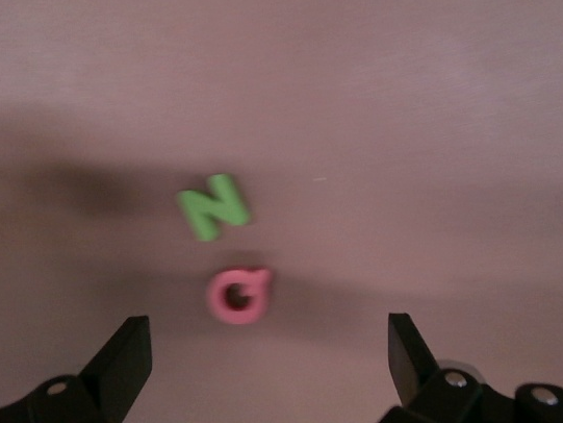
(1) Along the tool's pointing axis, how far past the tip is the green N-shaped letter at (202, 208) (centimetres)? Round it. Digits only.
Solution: 7
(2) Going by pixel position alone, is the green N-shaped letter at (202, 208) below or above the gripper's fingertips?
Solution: above
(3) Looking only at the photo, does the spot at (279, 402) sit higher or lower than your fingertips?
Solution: lower
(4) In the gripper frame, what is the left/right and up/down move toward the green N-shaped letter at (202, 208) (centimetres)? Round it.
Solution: 4 left / 3 up
